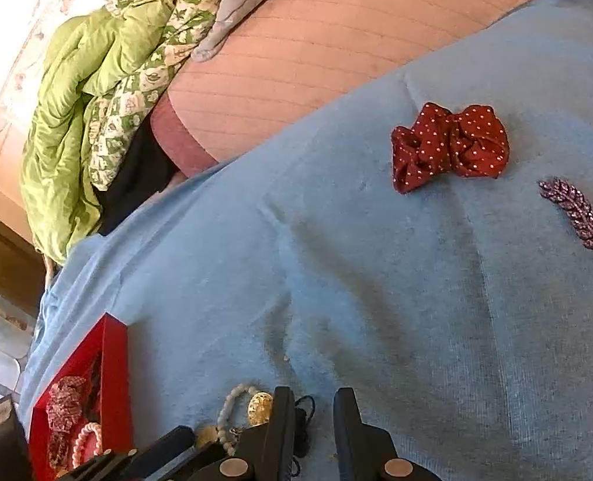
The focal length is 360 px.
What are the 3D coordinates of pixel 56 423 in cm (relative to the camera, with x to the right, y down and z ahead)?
(-31.4, 21.7, 34.0)

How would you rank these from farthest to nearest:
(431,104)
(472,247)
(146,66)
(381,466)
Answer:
(146,66)
(431,104)
(472,247)
(381,466)

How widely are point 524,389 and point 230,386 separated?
0.20m

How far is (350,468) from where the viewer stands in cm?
7.1

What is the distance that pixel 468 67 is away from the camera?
1.080 ft

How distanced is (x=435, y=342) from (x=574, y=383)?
0.08 meters

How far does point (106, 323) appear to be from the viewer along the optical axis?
0.39 meters

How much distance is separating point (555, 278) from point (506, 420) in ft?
0.26

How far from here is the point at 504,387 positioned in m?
0.13

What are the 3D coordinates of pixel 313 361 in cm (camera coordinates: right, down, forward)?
(1.0, 7.4, 21.1)

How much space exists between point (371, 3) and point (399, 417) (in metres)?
0.51

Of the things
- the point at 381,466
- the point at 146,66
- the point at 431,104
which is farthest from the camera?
the point at 146,66

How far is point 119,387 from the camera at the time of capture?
32.2 cm

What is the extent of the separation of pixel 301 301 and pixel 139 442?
202 millimetres

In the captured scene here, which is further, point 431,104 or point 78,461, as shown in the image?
point 78,461

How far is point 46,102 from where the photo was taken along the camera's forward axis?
23.35 inches

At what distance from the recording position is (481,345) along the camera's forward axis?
15.4 cm

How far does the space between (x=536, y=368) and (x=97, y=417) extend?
41.2 centimetres

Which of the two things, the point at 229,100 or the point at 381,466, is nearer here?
the point at 381,466

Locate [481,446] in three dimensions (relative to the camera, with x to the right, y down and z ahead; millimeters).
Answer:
(81, 86, 121)

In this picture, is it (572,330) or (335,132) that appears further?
(335,132)

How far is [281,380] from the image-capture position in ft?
0.71

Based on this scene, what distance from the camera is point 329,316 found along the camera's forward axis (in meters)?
0.23
